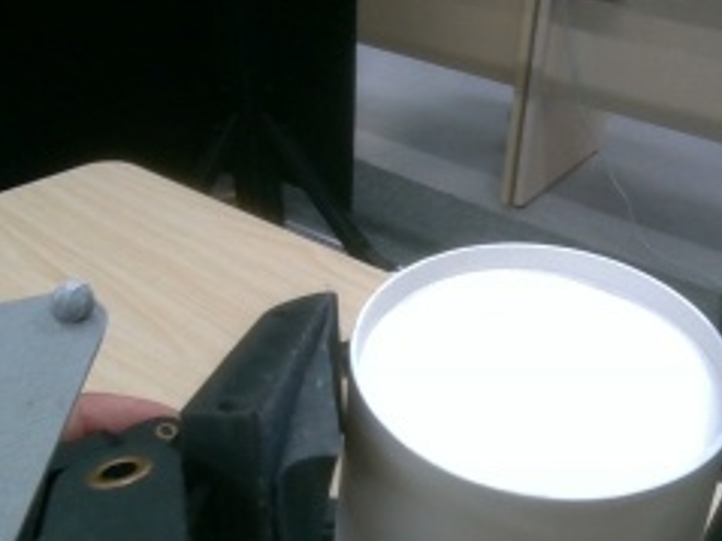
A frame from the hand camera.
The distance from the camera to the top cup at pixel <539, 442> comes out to 0.07 meters.
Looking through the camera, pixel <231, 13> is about 1.34 meters away.
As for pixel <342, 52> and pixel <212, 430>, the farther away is pixel <342, 52>.
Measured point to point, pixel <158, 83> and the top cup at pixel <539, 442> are 1.40 meters apart.
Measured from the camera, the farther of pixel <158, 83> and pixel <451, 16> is pixel <451, 16>.
